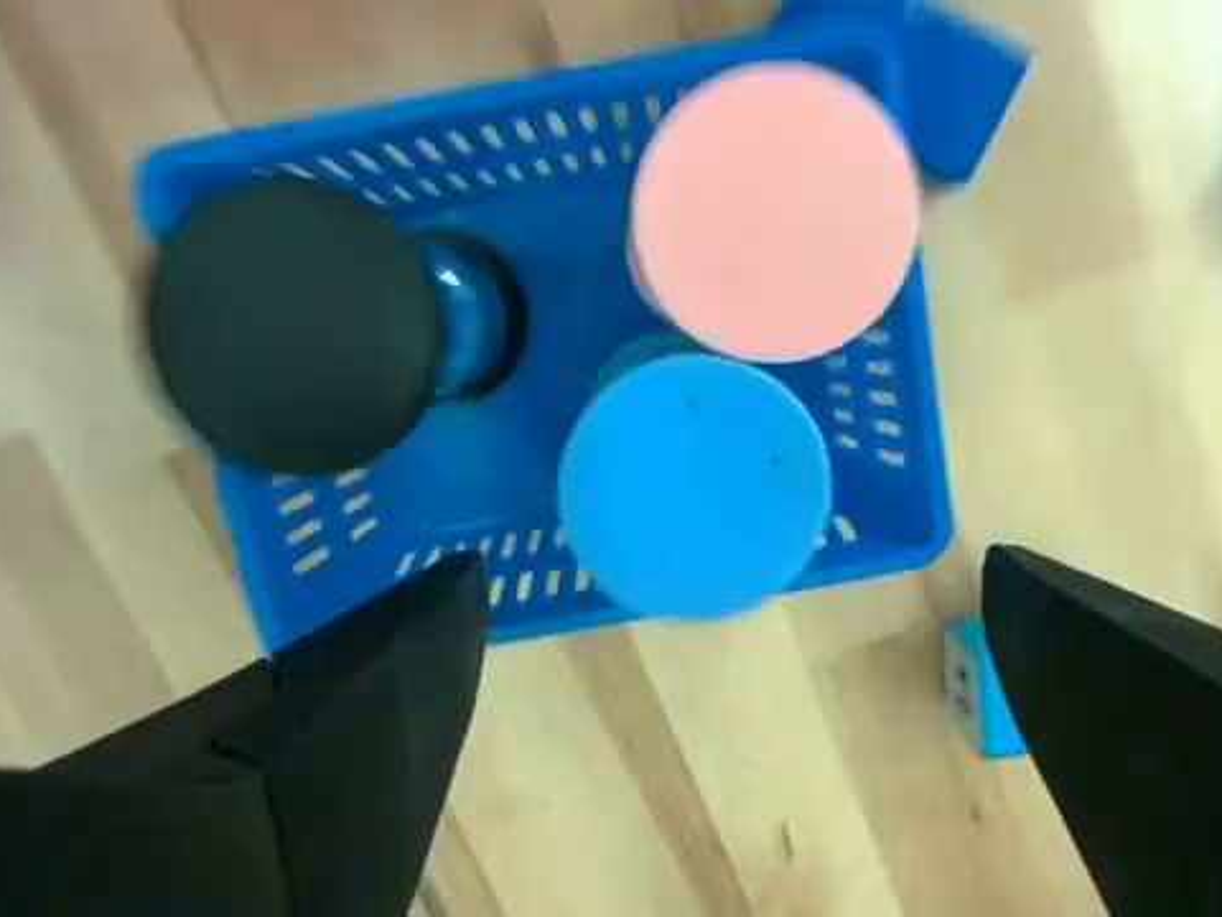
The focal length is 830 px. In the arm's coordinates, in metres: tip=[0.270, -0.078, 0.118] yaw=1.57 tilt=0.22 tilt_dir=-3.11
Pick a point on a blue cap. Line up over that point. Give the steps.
Blue cap: pixel (698, 485)
Going straight down, the gripper lands at: (740, 542)
Error right in the picture ≈ -0.007 m
Error up in the picture ≈ 0.009 m
Picture right, in the arm's axes = (cos(yaw), sin(yaw)) = (cos(1.57), sin(1.57)) = (0.001, 1.000)
Picture up, in the arm's axes = (-sin(yaw), cos(yaw)) = (-1.000, 0.001)
Move = error right × picture right + error up × picture up = -0.007 × (0.001, 1.000) + 0.009 × (-1.000, 0.001) = (-0.009, -0.007) m
New position = tip + move = (0.270, -0.078) + (-0.009, -0.007) = (0.261, -0.085) m
Length of the move = √((-0.009)² + (-0.007)²) = 0.011 m
Lined up to begin with (within 0.02 m)? 0.011 < 0.02, so yes
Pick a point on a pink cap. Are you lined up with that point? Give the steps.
Pink cap: pixel (775, 210)
Going straight down, the gripper lands at: (740, 542)
Error right in the picture ≈ 0.004 m
Error up in the picture ≈ 0.052 m
Picture right, in the arm's axes = (cos(yaw), sin(yaw)) = (cos(1.57), sin(1.57)) = (0.001, 1.000)
Picture up, in the arm's axes = (-sin(yaw), cos(yaw)) = (-1.000, 0.001)
Move = error right × picture right + error up × picture up = 0.004 × (0.001, 1.000) + 0.052 × (-1.000, 0.001) = (-0.052, 0.004) m
New position = tip + move = (0.270, -0.078) + (-0.052, 0.004) = (0.218, -0.074) m
Length of the move = √((-0.052)² + 0.004²) = 0.052 m
Lined up (within 0.02 m)? 0.052 ≥ 0.02, so no
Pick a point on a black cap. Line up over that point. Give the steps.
Black cap: pixel (288, 324)
Going straight down, the gripper lands at: (740, 542)
Error right in the picture ≈ -0.070 m
Error up in the picture ≈ 0.034 m
Picture right, in the arm's axes = (cos(yaw), sin(yaw)) = (cos(1.57), sin(1.57)) = (0.001, 1.000)
Picture up, in the arm's axes = (-sin(yaw), cos(yaw)) = (-1.000, 0.001)
Move = error right × picture right + error up × picture up = -0.070 × (0.001, 1.000) + 0.034 × (-1.000, 0.001) = (-0.034, -0.070) m
New position = tip + move = (0.270, -0.078) + (-0.034, -0.070) = (0.236, -0.148) m
Length of the move = √((-0.034)² + (-0.070)²) = 0.078 m
Lined up to begin with (within 0.02 m)? 0.078 ≥ 0.02, so no
